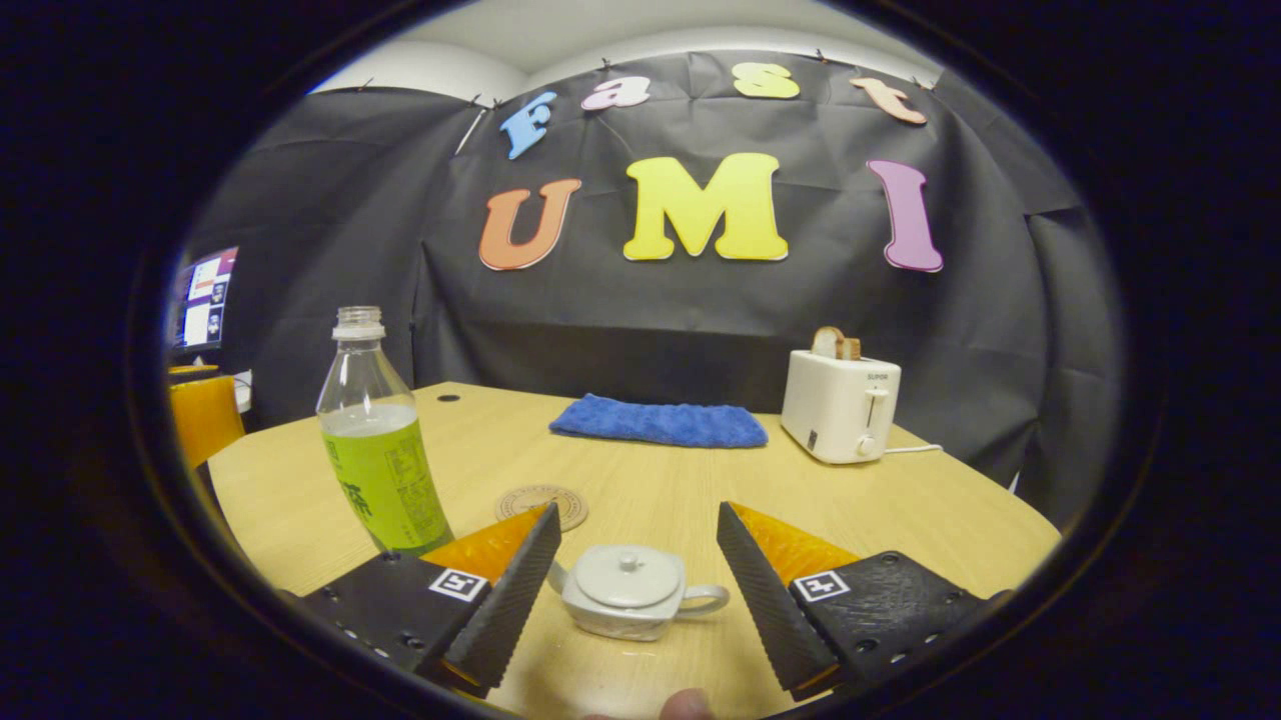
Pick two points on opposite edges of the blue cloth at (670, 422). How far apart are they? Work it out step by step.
Actual span ≈ 35.4 cm
Edges: (561, 414), (764, 430)
Span in pixels = √((764 - 561)² + (430 - 414)²) = 204 px
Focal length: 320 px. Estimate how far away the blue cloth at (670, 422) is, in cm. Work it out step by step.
Distance = focal length · actual span / span in pixels = 320 · 35.4 / 204 = 55.5 cm
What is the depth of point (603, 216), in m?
0.680
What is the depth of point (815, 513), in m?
0.269
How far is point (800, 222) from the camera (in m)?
0.535
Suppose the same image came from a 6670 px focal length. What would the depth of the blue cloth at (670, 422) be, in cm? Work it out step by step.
Distance = focal length · actual span / span in pixels = 6670 · 35.4 / 204 = 1157.4 cm
